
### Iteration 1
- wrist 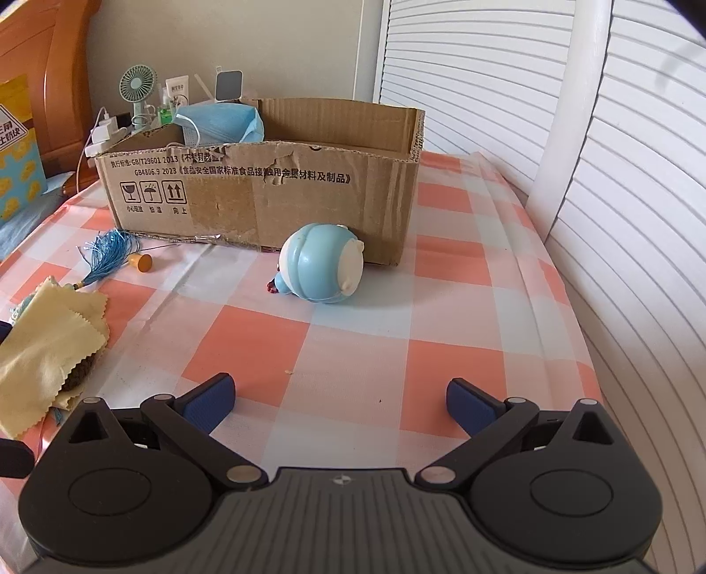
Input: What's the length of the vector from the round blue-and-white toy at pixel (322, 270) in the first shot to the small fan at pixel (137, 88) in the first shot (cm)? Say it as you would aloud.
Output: Eighty-two centimetres
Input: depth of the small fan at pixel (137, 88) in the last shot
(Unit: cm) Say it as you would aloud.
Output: Fifty-seven centimetres

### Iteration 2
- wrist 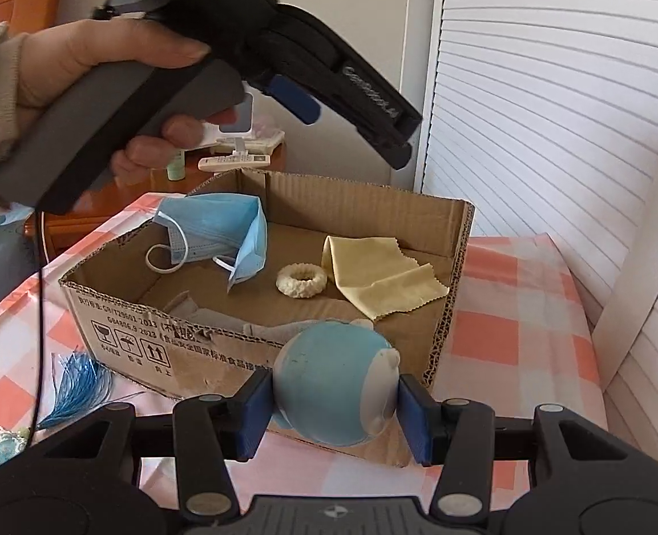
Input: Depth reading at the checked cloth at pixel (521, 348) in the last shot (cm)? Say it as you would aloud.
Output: Thirty-two centimetres
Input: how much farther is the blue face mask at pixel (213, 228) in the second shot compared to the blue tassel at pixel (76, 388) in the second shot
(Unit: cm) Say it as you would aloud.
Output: Ten centimetres
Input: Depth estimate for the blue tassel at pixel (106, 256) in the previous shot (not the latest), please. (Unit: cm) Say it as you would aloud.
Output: Twenty-two centimetres
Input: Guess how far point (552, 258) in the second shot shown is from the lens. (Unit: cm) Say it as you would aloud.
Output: Forty-four centimetres
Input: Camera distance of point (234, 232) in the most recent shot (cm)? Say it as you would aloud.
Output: Thirty-eight centimetres
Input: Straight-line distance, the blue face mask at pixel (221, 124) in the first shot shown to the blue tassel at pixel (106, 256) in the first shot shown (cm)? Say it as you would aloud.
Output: Nineteen centimetres
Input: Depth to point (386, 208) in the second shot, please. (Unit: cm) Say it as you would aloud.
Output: Forty-two centimetres
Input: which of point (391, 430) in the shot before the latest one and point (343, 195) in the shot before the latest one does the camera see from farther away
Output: Point (343, 195) in the shot before the latest one
